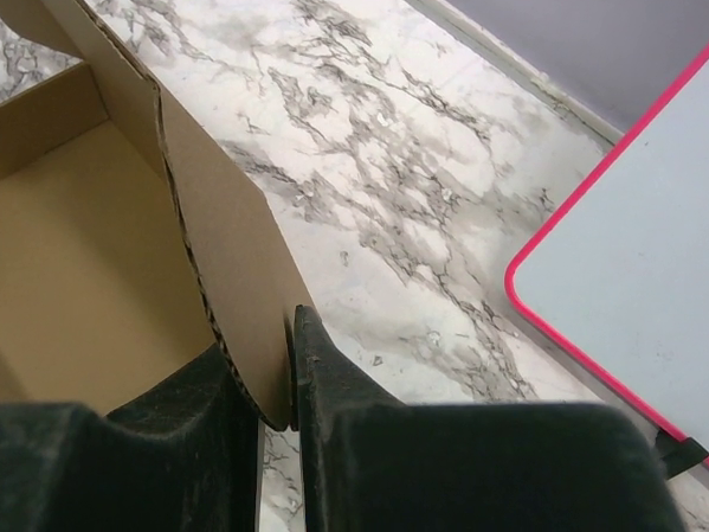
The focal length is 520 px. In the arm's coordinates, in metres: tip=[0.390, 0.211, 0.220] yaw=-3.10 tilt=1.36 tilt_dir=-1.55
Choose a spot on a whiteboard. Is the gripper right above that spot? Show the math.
Whiteboard: at (652, 277)
Spot straight below the gripper: (268, 428)
Error right in the picture ≈ 0.230 m
Error up in the picture ≈ 0.076 m
Picture right, in the arm's axes = (cos(yaw), sin(yaw)) = (cos(-3.10), sin(-3.10)) = (-0.999, -0.042)
Picture up, in the arm's axes = (-sin(yaw), cos(yaw)) = (0.042, -0.999)
Move = error right × picture right + error up × picture up = 0.230 × (-0.999, -0.042) + 0.076 × (0.042, -0.999) = (-0.227, -0.086) m
New position = tip + move = (0.390, 0.211) + (-0.227, -0.086) = (0.163, 0.125) m
Distance to move = √((-0.227)² + (-0.086)²) = 0.243 m
Lined up (within 0.02 m)? 0.243 ≥ 0.02, so no
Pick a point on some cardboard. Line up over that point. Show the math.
Cardboard: at (75, 250)
Spot straight below the gripper: (268, 428)
Error right in the picture ≈ -0.142 m
Error up in the picture ≈ 0.120 m
Picture right, in the arm's axes = (cos(yaw), sin(yaw)) = (cos(-3.10), sin(-3.10)) = (-0.999, -0.042)
Picture up, in the arm's axes = (-sin(yaw), cos(yaw)) = (0.042, -0.999)
Move = error right × picture right + error up × picture up = -0.142 × (-0.999, -0.042) + 0.120 × (0.042, -0.999) = (0.147, -0.114) m
New position = tip + move = (0.390, 0.211) + (0.147, -0.114) = (0.537, 0.097) m
Distance to move = √(0.147² + (-0.114)²) = 0.186 m
Lined up already (within 0.02 m)? 0.186 ≥ 0.02, so no
